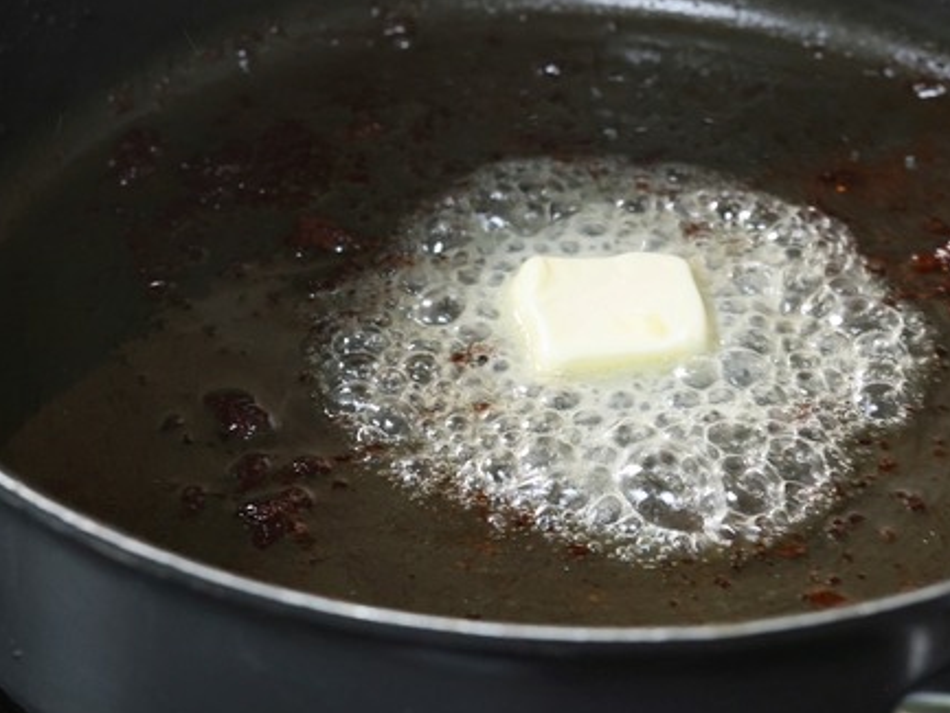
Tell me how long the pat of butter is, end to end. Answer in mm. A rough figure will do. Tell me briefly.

around 32 mm

